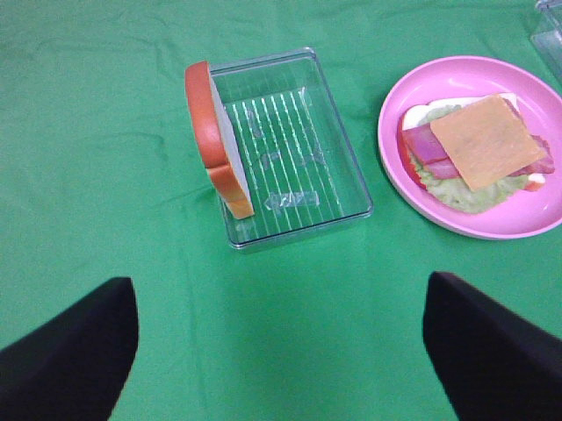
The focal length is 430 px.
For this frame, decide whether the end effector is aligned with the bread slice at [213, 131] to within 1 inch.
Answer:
No
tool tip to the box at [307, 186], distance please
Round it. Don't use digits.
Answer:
Thirteen inches
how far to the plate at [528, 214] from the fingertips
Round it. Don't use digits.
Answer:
Sixteen inches
